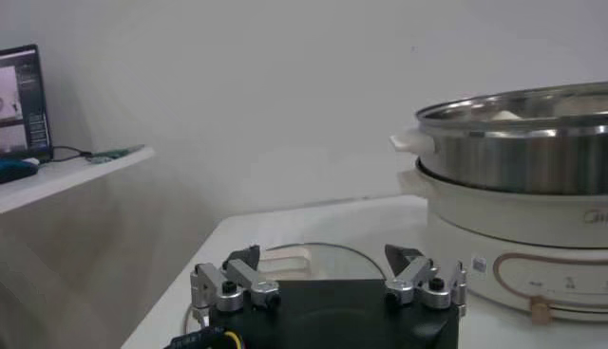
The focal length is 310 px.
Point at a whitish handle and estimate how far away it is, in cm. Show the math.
Location: (412, 142)
Opposite edges: (391, 142), (433, 142)
Apparent span = 433 − 391 = 42 px
True span ≈ 5.2 cm
Depth = focal length × true span / apparent span = 310 × 5.2 / 42 = 38.4 cm
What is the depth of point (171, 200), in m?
0.798
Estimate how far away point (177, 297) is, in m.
0.487
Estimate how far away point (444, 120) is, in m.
0.351
